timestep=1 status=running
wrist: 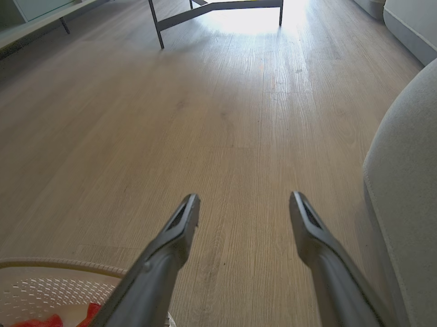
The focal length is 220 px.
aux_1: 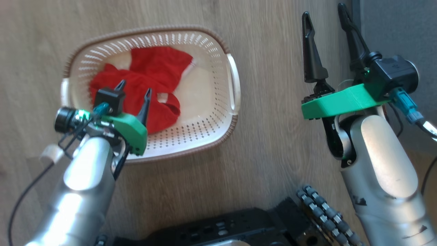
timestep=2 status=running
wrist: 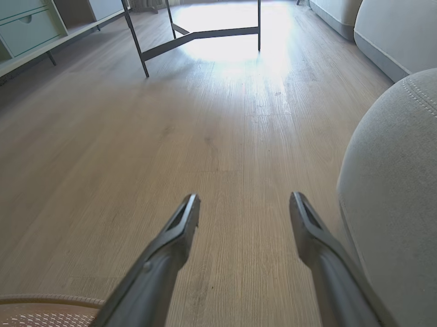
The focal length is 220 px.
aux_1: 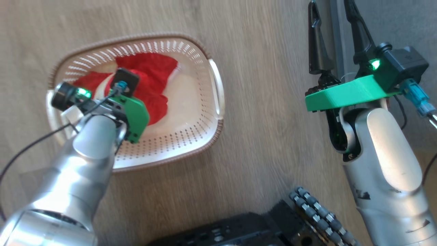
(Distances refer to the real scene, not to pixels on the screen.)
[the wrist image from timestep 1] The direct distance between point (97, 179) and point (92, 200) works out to 6.5 cm.
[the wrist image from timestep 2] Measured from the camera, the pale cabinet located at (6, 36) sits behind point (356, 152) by 76.4 cm.
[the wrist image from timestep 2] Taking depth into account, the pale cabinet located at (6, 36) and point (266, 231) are 144.6 cm apart.
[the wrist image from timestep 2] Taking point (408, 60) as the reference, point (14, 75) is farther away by 79.7 cm.
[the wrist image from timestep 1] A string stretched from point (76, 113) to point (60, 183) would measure 33.4 cm.
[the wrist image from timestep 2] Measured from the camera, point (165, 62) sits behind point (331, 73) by 34.1 cm.
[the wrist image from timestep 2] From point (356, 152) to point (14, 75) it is 198.5 cm.
